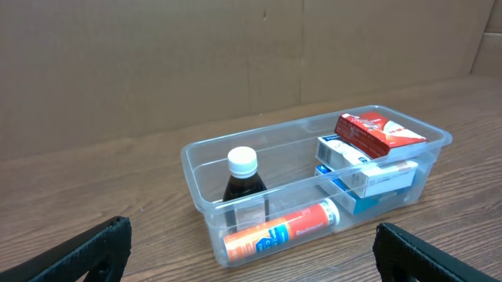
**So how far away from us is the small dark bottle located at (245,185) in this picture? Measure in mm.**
about 265 mm

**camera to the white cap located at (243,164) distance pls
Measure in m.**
about 0.253 m

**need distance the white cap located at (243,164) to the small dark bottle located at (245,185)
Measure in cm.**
about 2.6 cm

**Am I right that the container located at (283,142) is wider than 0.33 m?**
no

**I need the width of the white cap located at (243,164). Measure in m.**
about 0.028 m

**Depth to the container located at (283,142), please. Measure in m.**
about 0.370 m

